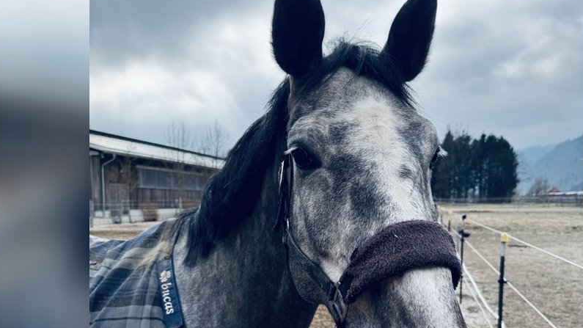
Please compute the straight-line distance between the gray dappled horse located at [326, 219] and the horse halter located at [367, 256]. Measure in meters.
0.115 meters
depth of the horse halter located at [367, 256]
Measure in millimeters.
781 millimeters
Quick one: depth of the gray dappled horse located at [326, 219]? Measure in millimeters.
861 millimeters
